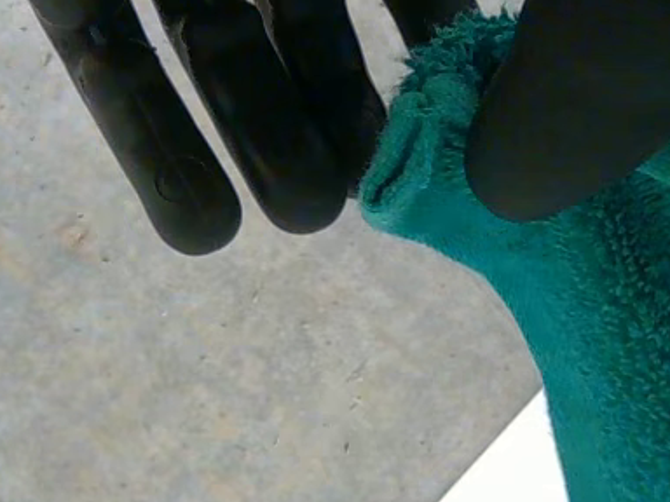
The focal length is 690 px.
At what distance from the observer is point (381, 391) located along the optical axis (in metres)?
0.65

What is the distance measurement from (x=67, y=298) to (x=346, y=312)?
248 millimetres

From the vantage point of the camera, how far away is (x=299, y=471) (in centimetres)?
63.3

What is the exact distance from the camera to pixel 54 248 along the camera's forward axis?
61.7 centimetres

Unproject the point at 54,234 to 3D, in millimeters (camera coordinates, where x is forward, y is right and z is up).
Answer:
(618, -246, 15)

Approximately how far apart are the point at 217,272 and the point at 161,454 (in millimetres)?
167

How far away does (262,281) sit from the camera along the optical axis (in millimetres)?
640

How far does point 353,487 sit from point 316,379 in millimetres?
106

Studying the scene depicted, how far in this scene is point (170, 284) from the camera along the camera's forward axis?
2.061ft

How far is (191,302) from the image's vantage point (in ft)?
2.06

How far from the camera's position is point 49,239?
617mm

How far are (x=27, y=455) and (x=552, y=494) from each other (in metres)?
0.44

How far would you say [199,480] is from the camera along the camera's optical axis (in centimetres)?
62.1

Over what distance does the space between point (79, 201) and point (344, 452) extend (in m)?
0.33

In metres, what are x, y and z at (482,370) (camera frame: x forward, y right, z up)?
(0.662, 0.144, -0.116)

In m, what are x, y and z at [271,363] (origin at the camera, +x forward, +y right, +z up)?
(0.636, -0.058, -0.103)

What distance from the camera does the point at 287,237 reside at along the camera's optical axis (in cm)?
64.5

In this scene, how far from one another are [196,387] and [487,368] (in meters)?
0.28
